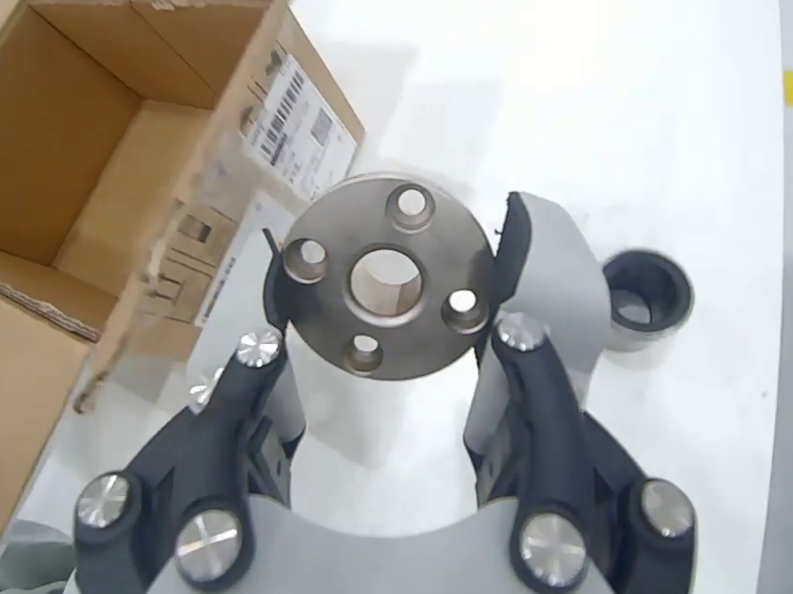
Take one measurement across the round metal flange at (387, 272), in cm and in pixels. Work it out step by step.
Physical size ≈ 5.5 cm
Edge pixels: (381, 378), (393, 174)
Apparent size = √((393 - 381)² + (378 - 174)²) = 204 px
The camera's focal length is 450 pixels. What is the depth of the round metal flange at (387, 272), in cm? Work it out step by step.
Distance = focal length × physical size / apparent size = 450 × 5.5 / 204 = 12.1 cm
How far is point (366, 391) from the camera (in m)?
0.346
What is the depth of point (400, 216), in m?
0.116
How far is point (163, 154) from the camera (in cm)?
48.6
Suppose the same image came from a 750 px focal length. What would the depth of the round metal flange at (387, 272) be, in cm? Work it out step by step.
Distance = focal length × physical size / apparent size = 750 × 5.5 / 204 = 20.2 cm
